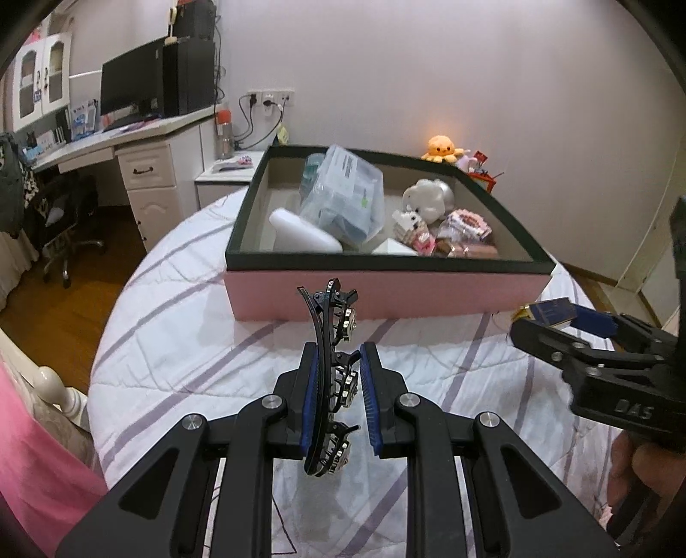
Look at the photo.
**camera to pixel <119, 268> distance pls**
1112 millimeters

**How far does pixel <135, 440> sit from pixel <292, 194>?**
303 millimeters

**At what distance from the camera does pixel <135, 440> appear?**
98 millimeters

**For this image, determine the depth of pixel <292, 194>.**
316 millimeters

